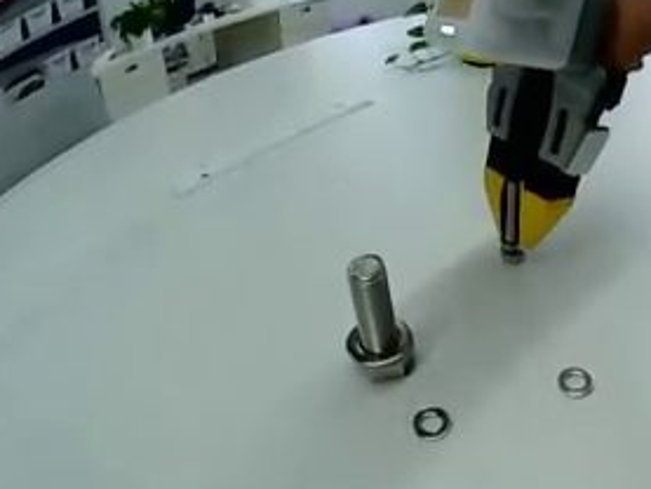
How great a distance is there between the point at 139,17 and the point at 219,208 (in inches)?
115.15

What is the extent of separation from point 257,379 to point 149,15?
318.2 cm

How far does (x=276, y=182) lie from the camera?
511 mm

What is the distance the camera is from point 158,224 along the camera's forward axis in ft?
1.638

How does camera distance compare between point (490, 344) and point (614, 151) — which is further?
point (614, 151)

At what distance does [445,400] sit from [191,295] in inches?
8.58

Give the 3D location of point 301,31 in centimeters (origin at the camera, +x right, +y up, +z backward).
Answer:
(-25.0, 144.3, -321.3)

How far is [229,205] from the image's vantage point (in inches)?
19.34

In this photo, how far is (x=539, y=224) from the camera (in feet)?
0.939

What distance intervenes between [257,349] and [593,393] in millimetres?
200

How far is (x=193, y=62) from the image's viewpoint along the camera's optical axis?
9.545 ft

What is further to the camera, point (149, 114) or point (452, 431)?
point (149, 114)

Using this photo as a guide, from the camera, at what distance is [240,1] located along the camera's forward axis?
10.987 feet

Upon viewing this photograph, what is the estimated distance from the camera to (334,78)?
32.95 inches

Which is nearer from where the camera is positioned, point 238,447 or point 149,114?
point 238,447

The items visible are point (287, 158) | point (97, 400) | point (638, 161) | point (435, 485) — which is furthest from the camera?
point (287, 158)

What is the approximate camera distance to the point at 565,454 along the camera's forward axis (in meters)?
0.196

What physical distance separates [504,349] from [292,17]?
3.269 m

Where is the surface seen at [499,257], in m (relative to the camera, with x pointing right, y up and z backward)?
(0.121, -0.008, -0.334)

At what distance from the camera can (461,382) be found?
0.817 ft

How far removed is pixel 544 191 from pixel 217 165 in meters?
0.411

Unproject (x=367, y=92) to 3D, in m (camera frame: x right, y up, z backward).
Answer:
(0.051, 0.229, -0.735)

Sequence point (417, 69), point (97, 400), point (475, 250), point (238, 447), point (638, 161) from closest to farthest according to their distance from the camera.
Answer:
point (238, 447) → point (97, 400) → point (475, 250) → point (638, 161) → point (417, 69)
